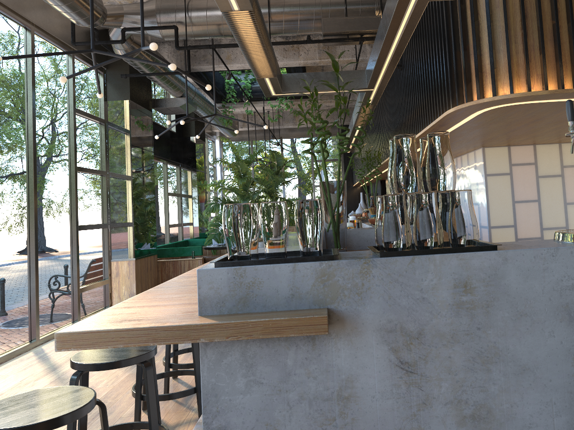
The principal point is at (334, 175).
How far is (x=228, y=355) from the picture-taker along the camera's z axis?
5.29 ft

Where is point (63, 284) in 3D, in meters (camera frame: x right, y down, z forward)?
(-3.49, 1.41, 6.43)

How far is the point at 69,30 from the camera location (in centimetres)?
676

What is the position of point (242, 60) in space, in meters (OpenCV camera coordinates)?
(-1.60, -2.01, 8.71)

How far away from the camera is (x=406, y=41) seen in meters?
2.87

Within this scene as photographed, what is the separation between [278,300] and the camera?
5.34 ft

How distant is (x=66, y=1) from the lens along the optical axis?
15.9 ft

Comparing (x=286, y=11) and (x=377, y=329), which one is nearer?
(x=377, y=329)

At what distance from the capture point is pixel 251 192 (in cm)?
1191

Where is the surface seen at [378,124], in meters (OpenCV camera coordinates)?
(0.74, -0.86, 8.39)

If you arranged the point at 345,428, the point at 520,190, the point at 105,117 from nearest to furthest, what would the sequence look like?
1. the point at 345,428
2. the point at 520,190
3. the point at 105,117

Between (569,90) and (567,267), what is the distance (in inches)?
75.4

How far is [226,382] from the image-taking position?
63.2 inches

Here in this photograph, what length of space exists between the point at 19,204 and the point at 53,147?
1028 millimetres

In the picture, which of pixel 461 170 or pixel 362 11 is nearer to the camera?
pixel 362 11

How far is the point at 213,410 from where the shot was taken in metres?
1.60

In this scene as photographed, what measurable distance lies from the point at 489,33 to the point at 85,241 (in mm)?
6190

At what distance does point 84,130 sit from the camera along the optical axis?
7239 mm

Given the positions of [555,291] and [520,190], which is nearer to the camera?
[555,291]

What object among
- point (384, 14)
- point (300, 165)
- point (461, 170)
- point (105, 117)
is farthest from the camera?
point (300, 165)

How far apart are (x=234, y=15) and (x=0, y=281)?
4.52m

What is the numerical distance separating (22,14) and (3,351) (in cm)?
371

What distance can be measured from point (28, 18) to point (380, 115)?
193 inches
